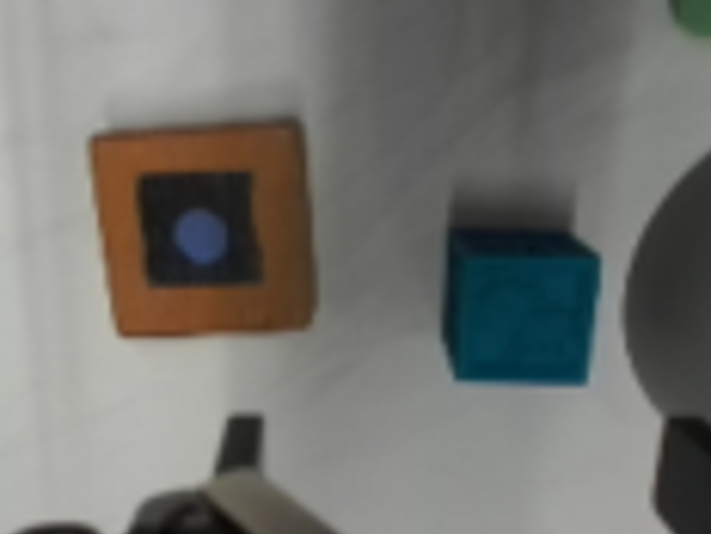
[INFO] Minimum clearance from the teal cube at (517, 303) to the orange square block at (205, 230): 5.6cm
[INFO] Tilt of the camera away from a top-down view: 12°
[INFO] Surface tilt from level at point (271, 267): 1°
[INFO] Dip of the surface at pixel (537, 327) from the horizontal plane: 3°
